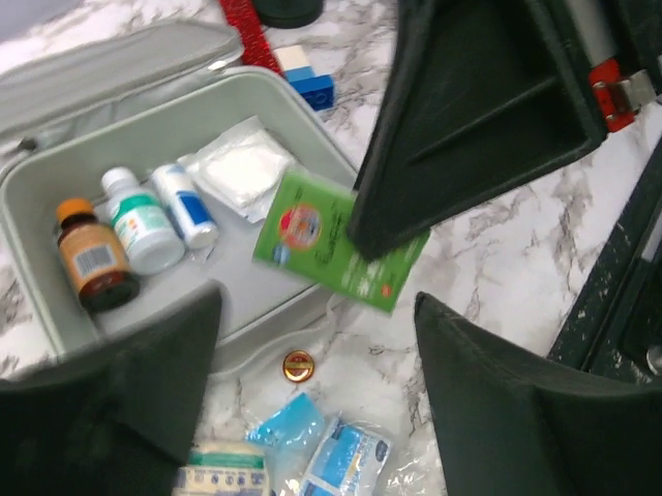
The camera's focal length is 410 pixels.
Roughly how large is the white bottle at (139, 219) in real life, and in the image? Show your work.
Physical size ≈ 10.3 cm
Opposite edges: (114, 169), (164, 268)
Size in the image = √((164 - 114)² + (268 - 169)²) = 111 px
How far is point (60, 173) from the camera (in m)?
0.339
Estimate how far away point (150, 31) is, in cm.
45.9
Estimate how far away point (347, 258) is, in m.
0.151
